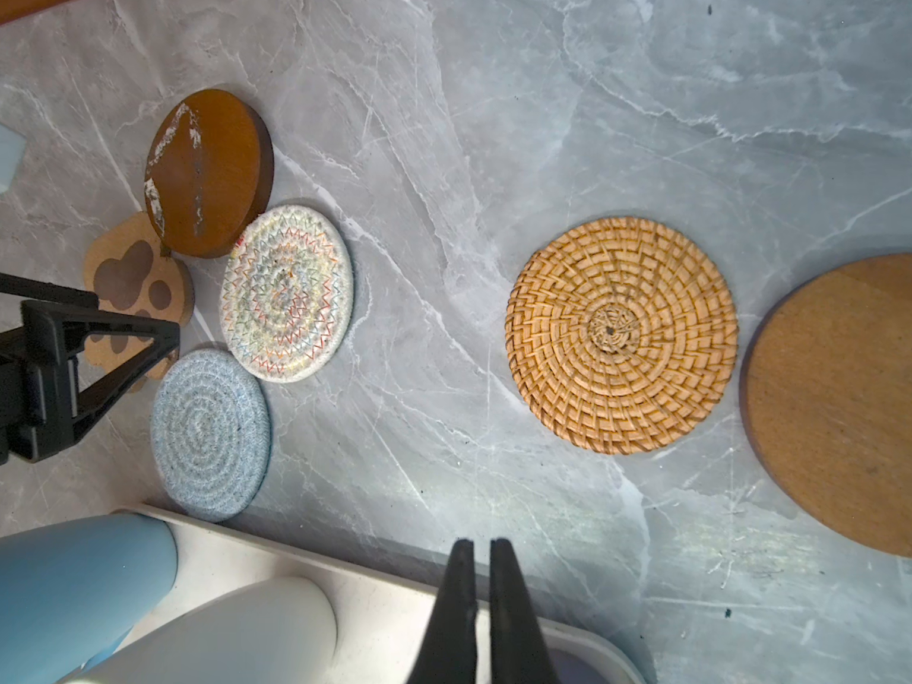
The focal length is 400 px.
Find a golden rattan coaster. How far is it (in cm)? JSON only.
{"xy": [618, 311], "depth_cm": 19.4}
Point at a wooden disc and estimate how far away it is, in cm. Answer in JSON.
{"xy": [908, 378], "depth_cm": 15.5}
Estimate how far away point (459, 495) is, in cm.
21.9
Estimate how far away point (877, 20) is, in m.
0.172
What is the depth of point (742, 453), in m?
0.180
